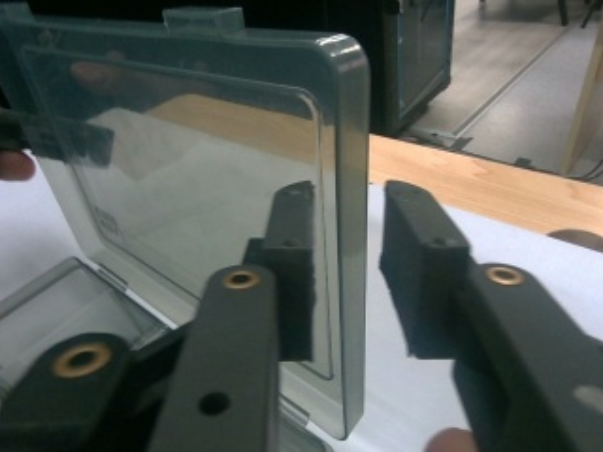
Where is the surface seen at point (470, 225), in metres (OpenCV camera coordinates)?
(0.116, -0.001, 0.275)

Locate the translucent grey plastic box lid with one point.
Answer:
(202,177)

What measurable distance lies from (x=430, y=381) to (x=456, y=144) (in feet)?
5.30

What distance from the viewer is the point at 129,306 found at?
0.742ft

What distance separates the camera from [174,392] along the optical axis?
4.9 centimetres

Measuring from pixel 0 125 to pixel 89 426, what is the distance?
229 mm

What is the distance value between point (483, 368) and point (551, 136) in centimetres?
182.3

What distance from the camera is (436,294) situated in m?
0.08

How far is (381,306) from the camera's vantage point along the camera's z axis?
23.5 cm

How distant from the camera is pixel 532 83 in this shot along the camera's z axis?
6.386ft

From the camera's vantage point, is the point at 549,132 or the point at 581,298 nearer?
the point at 581,298

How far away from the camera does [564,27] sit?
2.50 metres

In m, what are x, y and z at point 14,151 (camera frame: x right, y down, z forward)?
(-0.166, -0.043, 0.243)

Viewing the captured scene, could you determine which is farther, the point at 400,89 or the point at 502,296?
the point at 400,89

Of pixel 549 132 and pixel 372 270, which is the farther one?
pixel 549 132

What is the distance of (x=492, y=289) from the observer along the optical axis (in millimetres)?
69

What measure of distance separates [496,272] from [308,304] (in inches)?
1.40

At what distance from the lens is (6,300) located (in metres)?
0.23
